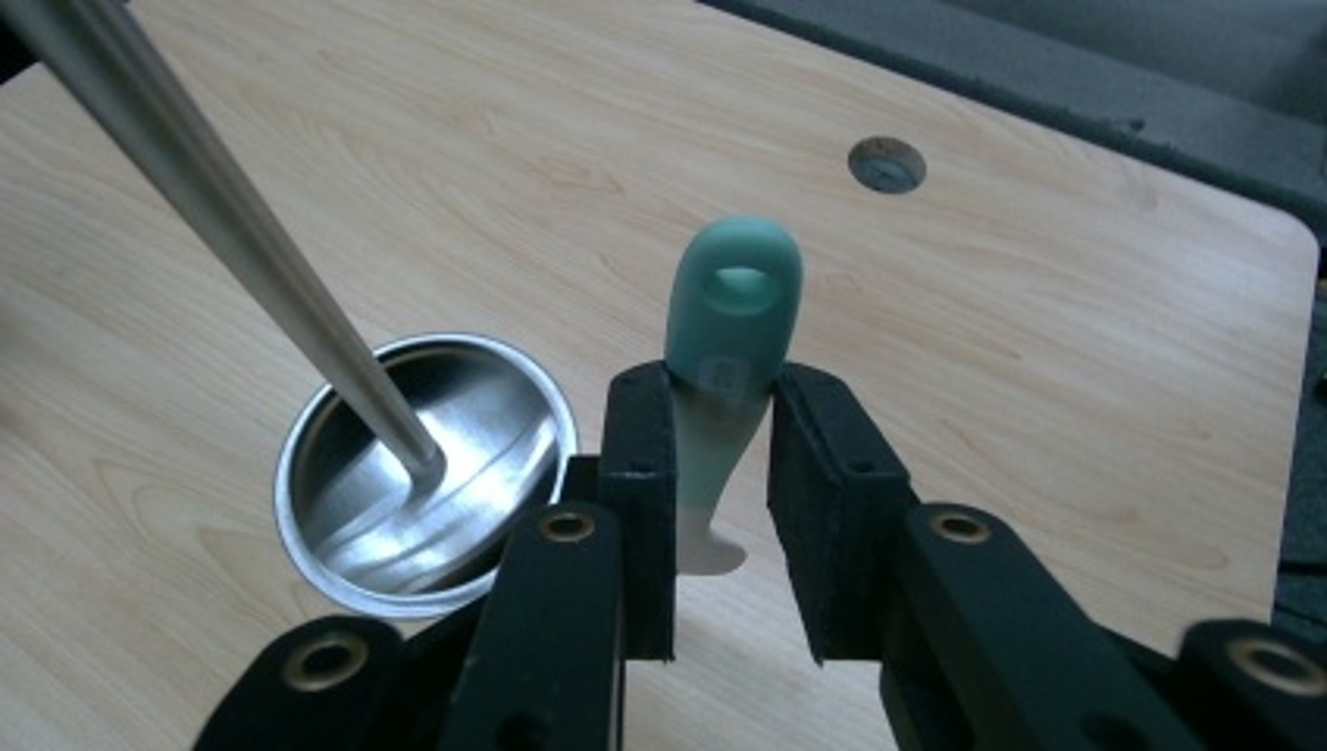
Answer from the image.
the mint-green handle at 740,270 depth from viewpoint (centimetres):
9.3
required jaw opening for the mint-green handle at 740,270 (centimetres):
1.7
